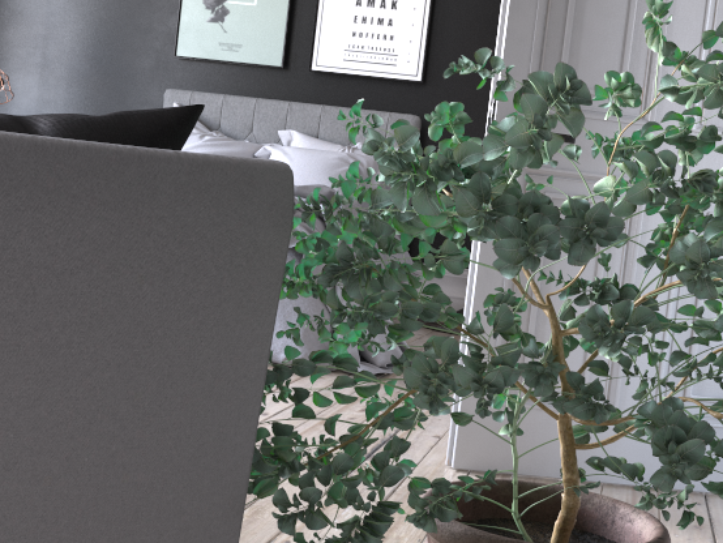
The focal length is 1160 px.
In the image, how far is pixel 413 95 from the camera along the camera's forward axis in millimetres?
7735

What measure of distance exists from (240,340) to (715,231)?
23.2 inches

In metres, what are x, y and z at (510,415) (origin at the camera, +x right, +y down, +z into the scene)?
(0.23, 0.22, 1.79)

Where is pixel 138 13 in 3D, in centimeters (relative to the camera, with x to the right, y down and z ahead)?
(-154, -180, 817)

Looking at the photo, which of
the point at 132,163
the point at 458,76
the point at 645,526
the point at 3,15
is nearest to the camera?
the point at 132,163

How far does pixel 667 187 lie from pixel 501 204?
181 millimetres

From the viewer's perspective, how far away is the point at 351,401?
5.12ft

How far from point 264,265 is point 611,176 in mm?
391

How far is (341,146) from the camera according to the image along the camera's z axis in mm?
7529

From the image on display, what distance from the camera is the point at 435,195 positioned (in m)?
1.14

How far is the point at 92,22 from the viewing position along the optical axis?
8258mm

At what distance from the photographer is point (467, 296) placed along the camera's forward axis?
335 cm

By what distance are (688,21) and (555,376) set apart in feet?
6.78

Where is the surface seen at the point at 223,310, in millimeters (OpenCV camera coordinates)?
(-145, 41, 1245)

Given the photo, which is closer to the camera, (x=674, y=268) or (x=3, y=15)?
(x=674, y=268)

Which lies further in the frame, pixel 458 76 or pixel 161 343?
pixel 458 76

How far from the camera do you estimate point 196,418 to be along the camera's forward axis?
1.25 metres

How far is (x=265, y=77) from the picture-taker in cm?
797

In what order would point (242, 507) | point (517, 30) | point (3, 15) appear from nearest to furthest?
point (242, 507)
point (517, 30)
point (3, 15)

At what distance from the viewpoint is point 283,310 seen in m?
4.94

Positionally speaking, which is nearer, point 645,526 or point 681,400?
point 681,400

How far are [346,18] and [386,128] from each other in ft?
2.67

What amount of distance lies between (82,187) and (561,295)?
2.27 feet
